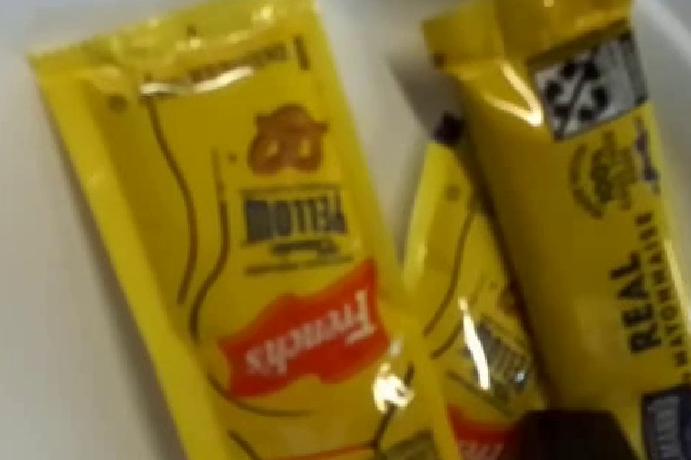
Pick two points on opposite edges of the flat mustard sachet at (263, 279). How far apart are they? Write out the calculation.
Physical span ≈ 3.8 cm
Endpoints: (137, 329), (386, 232)
Apparent span = sqrt((386 - 137)^2 + (329 - 232)^2) = 267 px
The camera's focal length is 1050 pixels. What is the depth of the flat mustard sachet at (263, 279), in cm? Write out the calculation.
Depth = focal length * physical span / apparent span = 1050 * 3.8 / 267 = 14.9 cm
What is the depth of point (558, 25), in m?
0.147
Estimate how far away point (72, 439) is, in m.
0.145
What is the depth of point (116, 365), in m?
0.145
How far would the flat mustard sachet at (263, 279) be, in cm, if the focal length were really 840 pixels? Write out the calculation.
Depth = focal length * physical span / apparent span = 840 * 3.8 / 267 = 12.0 cm
